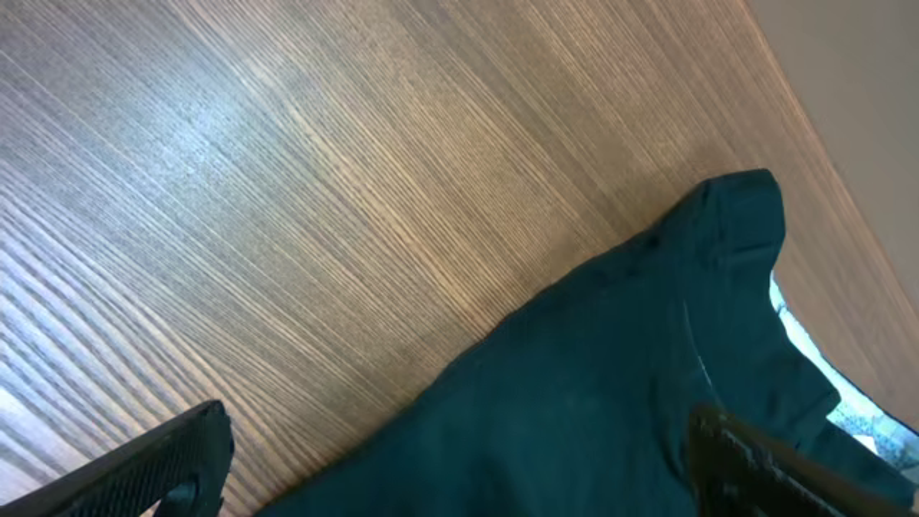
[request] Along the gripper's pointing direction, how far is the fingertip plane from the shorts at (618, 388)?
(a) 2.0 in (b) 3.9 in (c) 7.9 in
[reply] c
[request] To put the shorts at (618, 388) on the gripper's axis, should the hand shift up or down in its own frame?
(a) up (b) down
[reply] b
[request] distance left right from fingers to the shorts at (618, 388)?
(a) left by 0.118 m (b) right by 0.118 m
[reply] b
